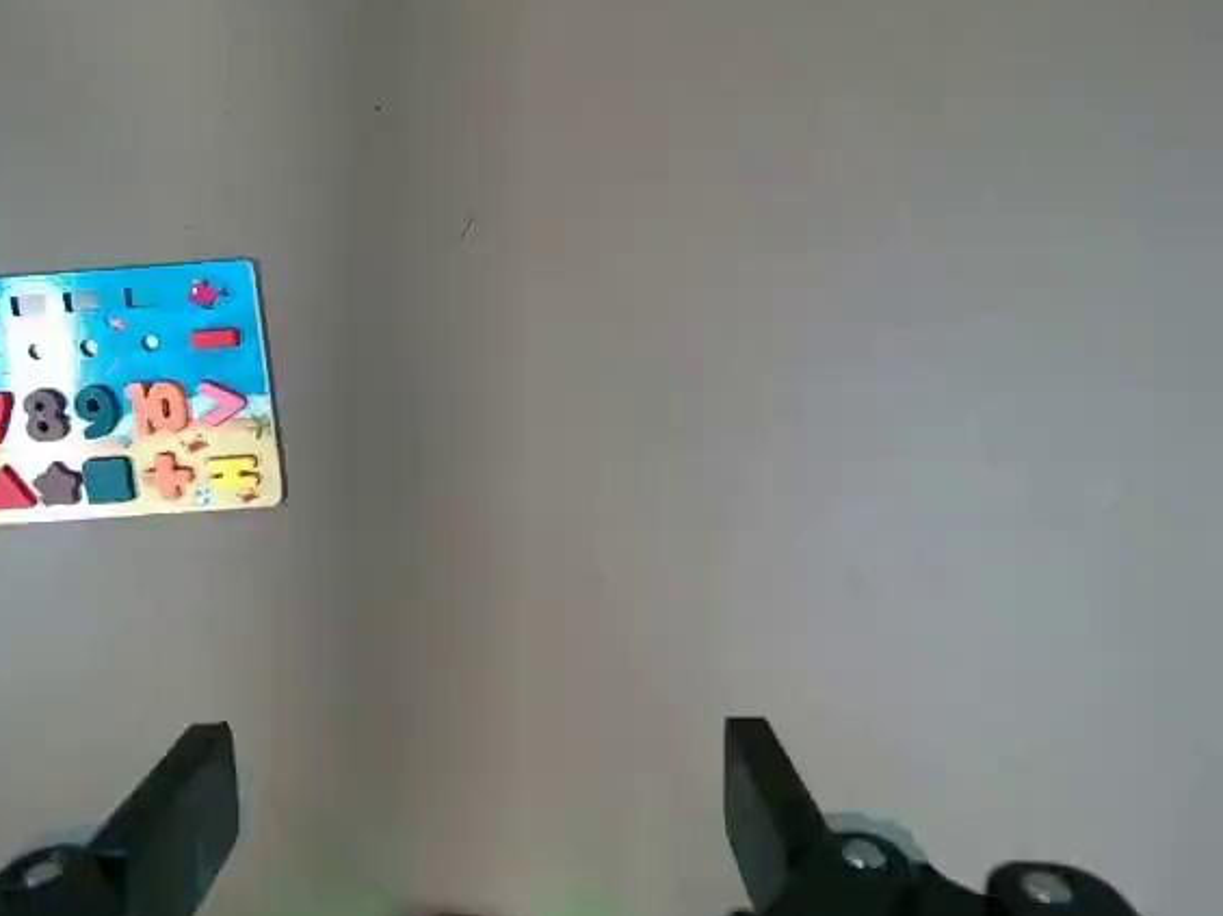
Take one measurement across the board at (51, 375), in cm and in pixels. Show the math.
Actual size ≈ 17.7 cm
Edge pixels: (45, 276), (61, 520)
Size in the image = √((61 - 45)² + (520 - 276)²) = 245 px
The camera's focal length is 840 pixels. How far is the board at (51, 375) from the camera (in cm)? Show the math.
Depth = focal length × actual size / size in the image = 840 × 17.7 / 245 = 60.7 cm
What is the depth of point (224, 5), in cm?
55.4
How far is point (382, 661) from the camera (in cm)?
63.7
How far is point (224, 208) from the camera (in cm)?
57.8
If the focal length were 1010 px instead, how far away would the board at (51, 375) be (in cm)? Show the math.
Depth = focal length × actual size / size in the image = 1010 × 17.7 / 245 = 73.0 cm
